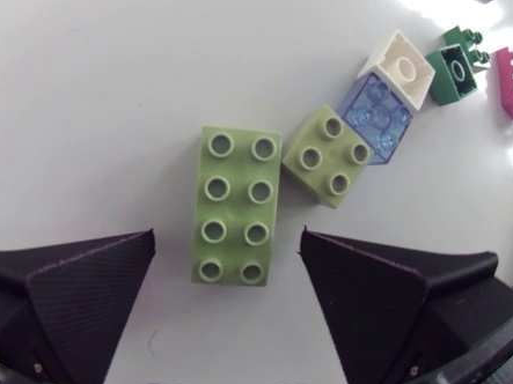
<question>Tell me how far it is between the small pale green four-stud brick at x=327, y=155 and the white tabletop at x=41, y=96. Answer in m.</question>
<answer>Roughly 0.147 m in a straight line.</answer>
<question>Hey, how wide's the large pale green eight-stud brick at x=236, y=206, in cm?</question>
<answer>3.0 cm wide.</answer>
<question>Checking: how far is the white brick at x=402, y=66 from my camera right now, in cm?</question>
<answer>10.2 cm, roughly.</answer>
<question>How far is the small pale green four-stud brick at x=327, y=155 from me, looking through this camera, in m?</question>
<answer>Its depth is about 0.099 m.</answer>
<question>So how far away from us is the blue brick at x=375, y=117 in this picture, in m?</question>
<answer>0.101 m, roughly.</answer>
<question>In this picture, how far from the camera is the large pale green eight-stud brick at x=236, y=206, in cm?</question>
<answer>Somewhere near 9.7 cm.</answer>
